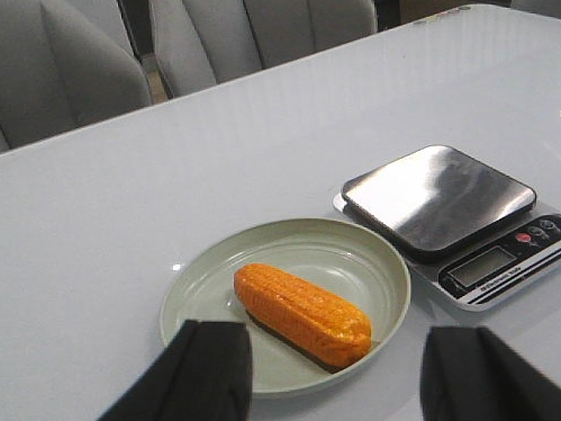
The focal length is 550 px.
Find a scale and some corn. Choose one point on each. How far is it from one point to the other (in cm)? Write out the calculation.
Scale: at (468, 227), depth ≈ 46.3 cm
Corn: at (320, 323), depth ≈ 38.3 cm
Gap in the image plane ≈ 13.9 cm
Depth gap = 46.3 − 38.3 = 8.0 cm
Straight-line distance = √(gap in the image plane² + depth gap²) = √(13.9² + 8.0²) = 16.0 cm
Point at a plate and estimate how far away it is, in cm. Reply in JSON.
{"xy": [338, 256], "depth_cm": 49.5}
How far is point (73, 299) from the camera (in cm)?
50.4
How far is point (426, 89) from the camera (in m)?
0.801
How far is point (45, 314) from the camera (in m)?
0.493
